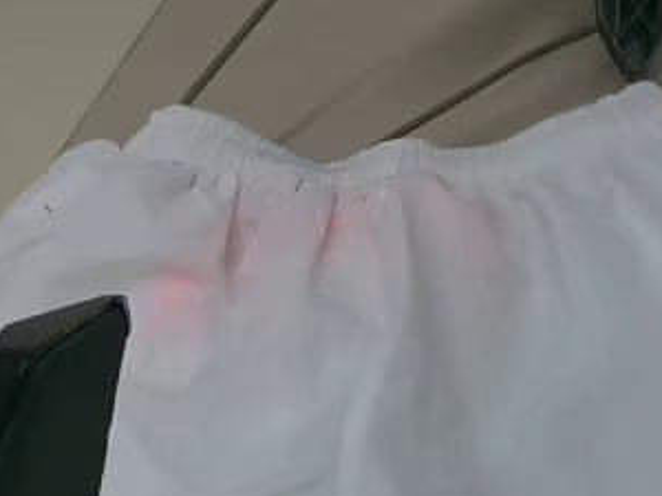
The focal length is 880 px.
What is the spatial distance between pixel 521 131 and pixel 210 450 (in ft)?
0.55

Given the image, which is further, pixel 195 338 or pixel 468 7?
pixel 468 7

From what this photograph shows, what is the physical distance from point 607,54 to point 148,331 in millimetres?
232

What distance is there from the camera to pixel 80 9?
0.59 metres

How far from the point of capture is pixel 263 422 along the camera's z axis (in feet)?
0.90

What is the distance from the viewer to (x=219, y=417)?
28.2 cm

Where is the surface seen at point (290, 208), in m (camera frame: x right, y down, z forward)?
(-0.016, -0.016, 0.348)

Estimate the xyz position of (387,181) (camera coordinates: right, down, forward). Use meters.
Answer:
(0.022, -0.026, 0.342)

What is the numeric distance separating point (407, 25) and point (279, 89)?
75 mm

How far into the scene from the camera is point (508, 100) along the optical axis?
1.258 feet

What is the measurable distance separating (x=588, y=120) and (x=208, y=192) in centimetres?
15.7

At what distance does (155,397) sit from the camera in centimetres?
29.6

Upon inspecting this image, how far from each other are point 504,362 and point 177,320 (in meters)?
0.12

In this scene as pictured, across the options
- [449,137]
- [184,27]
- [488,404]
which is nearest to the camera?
[488,404]

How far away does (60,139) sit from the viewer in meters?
0.47

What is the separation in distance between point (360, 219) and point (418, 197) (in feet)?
0.08

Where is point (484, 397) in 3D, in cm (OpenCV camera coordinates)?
(4.6, 4.6, 26.4)

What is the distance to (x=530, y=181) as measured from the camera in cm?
32.1

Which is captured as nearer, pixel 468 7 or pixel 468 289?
pixel 468 289

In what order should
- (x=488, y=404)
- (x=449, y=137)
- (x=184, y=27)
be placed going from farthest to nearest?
(x=184, y=27) > (x=449, y=137) > (x=488, y=404)

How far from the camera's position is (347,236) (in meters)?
0.33

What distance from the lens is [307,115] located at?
0.42m

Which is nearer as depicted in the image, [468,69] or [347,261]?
[347,261]
